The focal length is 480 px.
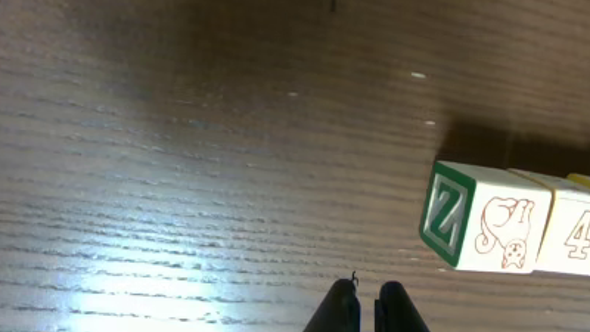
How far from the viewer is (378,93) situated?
160 mm

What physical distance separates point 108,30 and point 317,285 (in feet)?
0.35

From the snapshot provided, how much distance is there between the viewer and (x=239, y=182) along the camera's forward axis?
15.9cm

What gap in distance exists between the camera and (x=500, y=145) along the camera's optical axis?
0.570ft

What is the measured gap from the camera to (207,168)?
156 mm

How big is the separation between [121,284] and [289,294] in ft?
0.18

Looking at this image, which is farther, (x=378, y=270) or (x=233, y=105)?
(x=378, y=270)

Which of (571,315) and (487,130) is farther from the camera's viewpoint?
(571,315)

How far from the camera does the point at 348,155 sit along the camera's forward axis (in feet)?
0.54

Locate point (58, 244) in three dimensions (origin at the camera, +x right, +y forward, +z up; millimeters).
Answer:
(-69, 154, -23)

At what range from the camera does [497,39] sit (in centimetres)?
16.4

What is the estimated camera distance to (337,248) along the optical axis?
0.561 feet

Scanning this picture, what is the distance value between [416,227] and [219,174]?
0.07 metres

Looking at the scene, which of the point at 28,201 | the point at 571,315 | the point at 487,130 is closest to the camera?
the point at 28,201

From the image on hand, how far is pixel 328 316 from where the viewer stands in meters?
0.08

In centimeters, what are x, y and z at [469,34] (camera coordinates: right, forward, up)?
(6.2, 16.1, 4.7)

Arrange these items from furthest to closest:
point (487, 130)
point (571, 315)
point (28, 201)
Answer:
point (571, 315) → point (487, 130) → point (28, 201)

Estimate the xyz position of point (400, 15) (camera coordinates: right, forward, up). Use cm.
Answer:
(3.5, 15.6, 5.1)

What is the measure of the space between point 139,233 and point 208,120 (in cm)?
4.1

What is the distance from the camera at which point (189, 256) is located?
0.16 metres

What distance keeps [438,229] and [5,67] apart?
0.451 ft

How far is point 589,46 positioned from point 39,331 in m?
0.21
